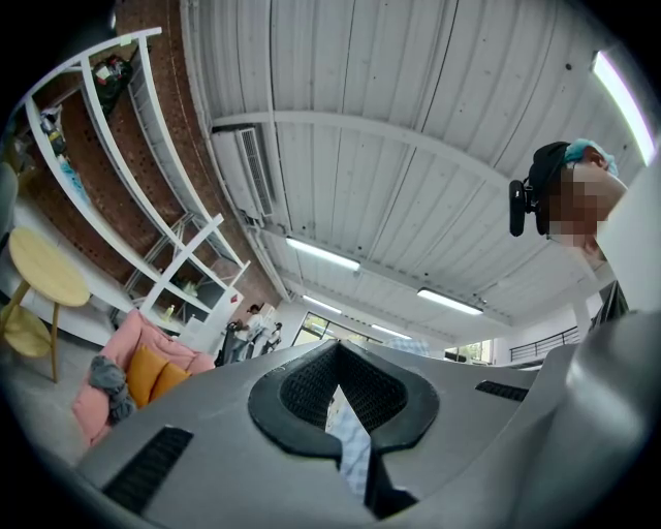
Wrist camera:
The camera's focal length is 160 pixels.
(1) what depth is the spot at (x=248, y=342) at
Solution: 291.2 cm
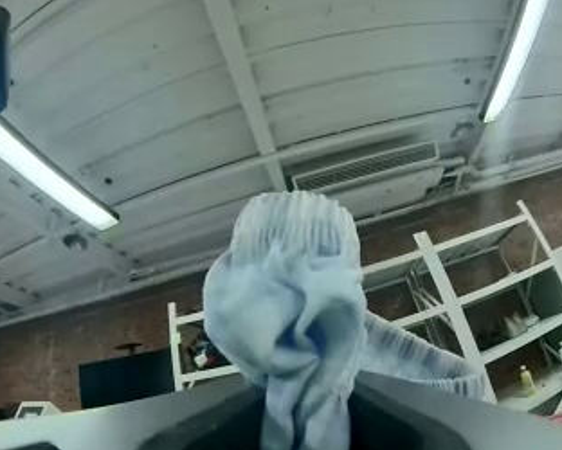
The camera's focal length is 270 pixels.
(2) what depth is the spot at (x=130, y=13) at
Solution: 115.0 cm
